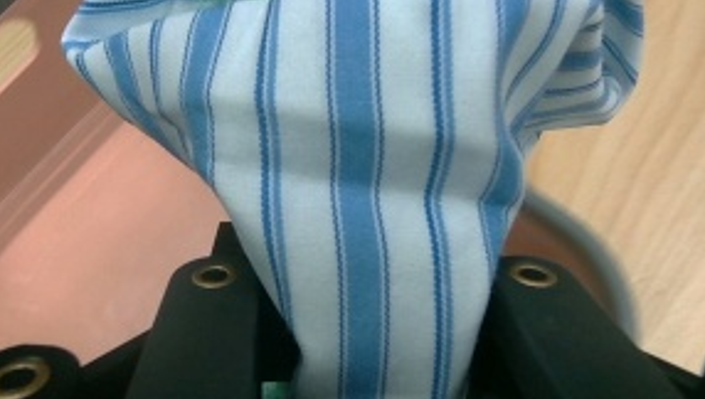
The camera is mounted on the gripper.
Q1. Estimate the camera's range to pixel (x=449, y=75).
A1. Approx. 71 mm

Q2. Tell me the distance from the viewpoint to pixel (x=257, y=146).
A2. Approx. 72 mm

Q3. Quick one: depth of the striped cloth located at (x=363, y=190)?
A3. Approx. 74 mm

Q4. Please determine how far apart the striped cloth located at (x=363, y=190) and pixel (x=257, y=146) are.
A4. Approx. 16 mm

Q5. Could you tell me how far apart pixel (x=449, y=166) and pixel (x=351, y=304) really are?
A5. Approx. 23 mm

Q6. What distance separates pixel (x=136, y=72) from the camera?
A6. Approx. 76 mm

